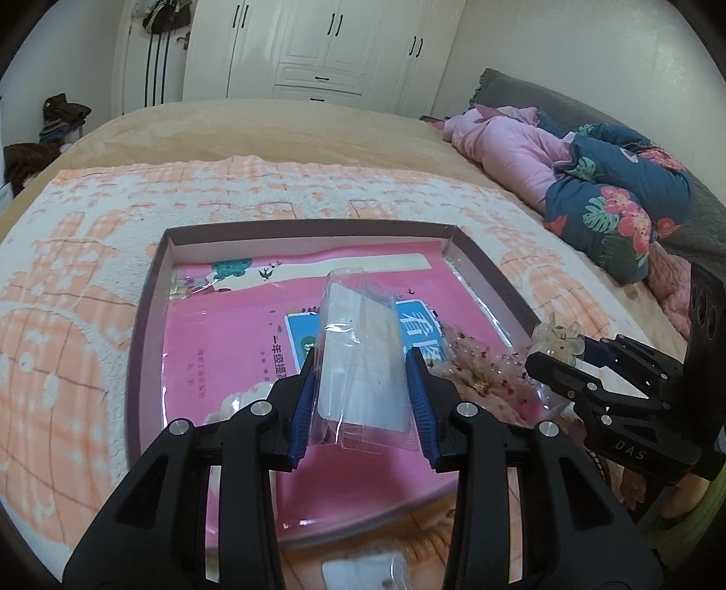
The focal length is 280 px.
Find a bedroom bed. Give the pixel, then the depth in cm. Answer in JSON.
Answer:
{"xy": [272, 132], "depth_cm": 59.0}

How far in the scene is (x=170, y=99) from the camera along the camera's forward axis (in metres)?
1.769

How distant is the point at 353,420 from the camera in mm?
88

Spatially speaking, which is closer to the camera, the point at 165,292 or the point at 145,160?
the point at 165,292

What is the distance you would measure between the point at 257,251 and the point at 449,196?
39.1 cm

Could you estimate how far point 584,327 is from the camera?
29.3cm

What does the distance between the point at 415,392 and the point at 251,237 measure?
0.637 feet

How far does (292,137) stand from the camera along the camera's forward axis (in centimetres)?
57.7

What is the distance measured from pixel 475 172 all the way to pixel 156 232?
0.849 meters

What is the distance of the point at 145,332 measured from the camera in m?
0.131

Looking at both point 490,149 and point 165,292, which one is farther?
point 490,149

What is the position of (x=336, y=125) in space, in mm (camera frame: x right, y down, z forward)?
(-87, -533, 799)

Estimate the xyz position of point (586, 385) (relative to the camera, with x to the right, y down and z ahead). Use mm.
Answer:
(122, 52, 109)

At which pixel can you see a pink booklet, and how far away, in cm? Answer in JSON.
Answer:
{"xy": [227, 345], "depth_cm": 17.2}

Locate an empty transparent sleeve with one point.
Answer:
[359,359]

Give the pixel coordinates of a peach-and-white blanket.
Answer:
(68, 254)

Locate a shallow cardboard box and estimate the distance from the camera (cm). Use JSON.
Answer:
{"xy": [150, 291], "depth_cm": 14.9}

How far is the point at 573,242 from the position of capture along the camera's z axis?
533mm

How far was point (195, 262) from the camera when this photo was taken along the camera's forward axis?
0.699 ft

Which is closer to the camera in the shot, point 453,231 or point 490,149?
point 453,231

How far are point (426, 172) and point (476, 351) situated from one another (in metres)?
0.500

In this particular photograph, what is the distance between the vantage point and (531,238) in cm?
45.3
